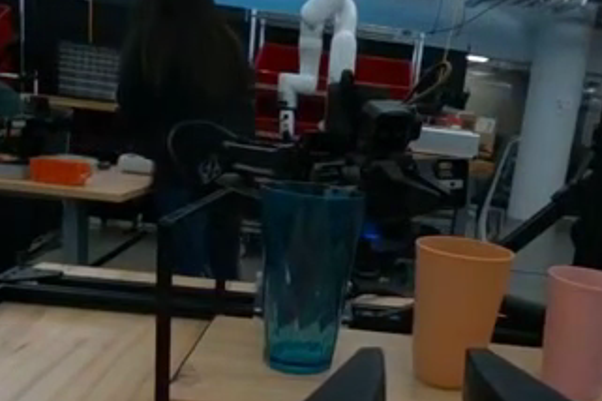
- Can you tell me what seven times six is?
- Forty-two
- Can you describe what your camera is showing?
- A tall blue tumbler, an orange cup and a pink cup stand on a wooden table in a workshop, with robot arms and a person behind them.
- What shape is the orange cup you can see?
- It is a tapered cylinder, wider at the rim than at the base.
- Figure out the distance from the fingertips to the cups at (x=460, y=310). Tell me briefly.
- Looks like 0.395 meters.
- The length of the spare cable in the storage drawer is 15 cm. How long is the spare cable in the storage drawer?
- 15 cm
